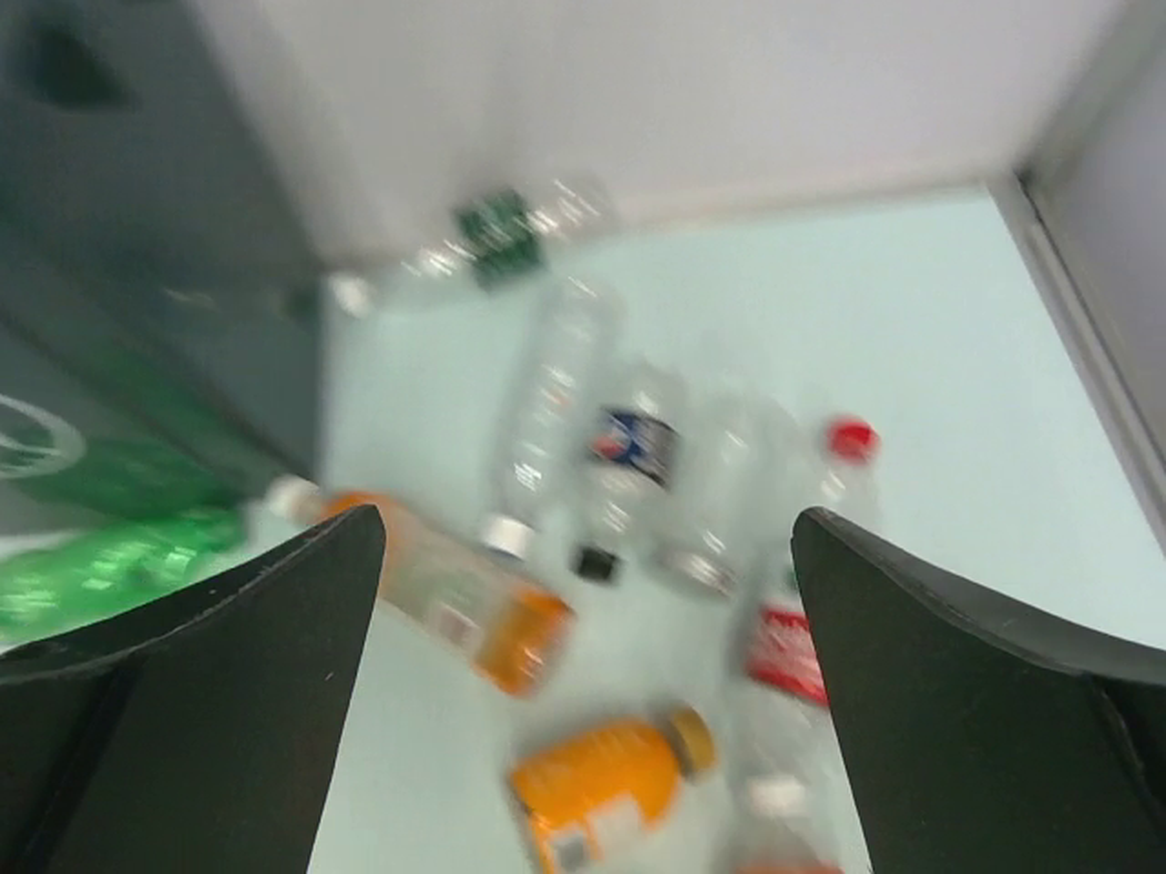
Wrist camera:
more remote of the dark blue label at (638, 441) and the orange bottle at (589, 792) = dark blue label
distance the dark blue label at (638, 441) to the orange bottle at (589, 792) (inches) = 8.3
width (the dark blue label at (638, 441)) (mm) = 34
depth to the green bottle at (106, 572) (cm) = 46.8
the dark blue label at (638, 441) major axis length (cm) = 5.2
